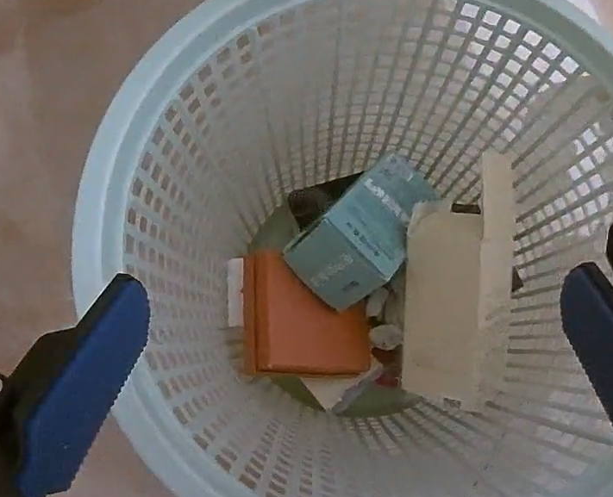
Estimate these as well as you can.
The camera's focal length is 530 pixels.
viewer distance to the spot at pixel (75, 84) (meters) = 0.42
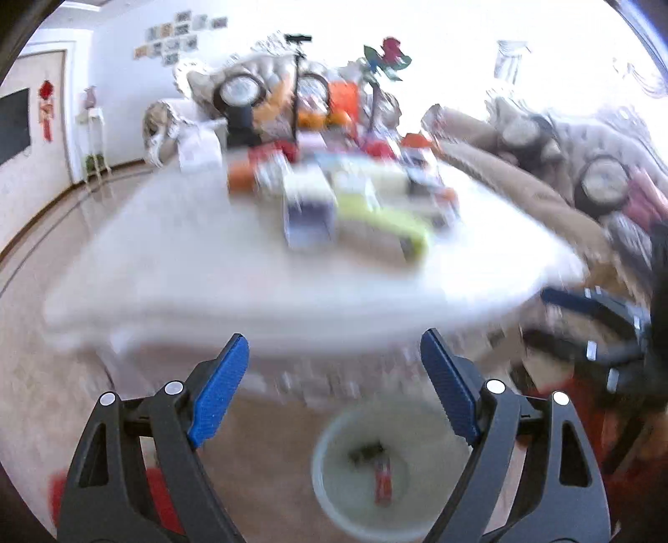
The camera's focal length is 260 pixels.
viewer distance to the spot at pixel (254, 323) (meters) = 0.17
